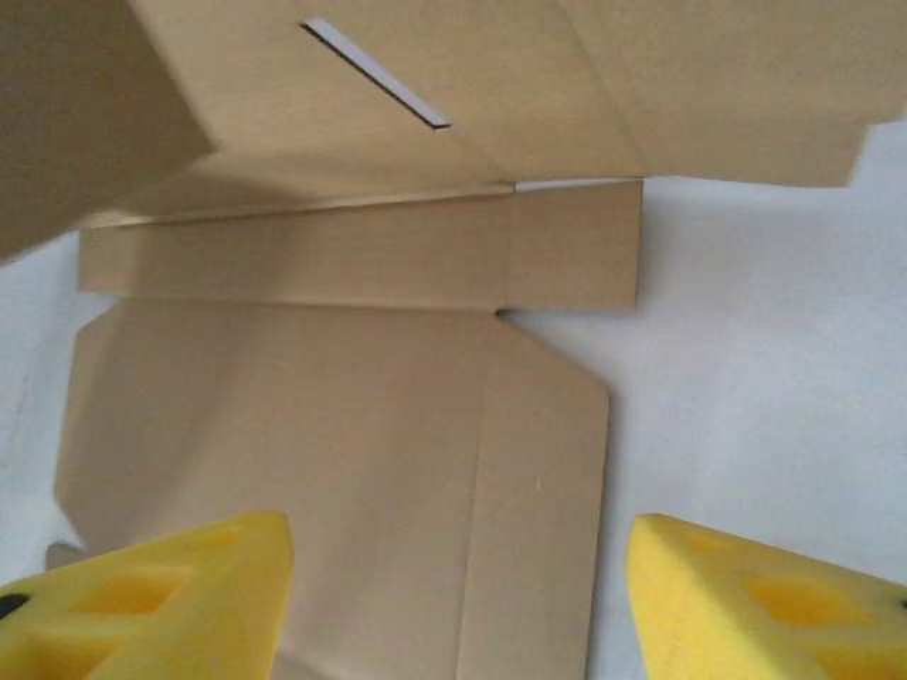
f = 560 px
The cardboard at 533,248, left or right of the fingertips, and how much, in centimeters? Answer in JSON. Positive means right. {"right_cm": 3.0}
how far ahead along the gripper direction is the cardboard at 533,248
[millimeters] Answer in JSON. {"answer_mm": 148}
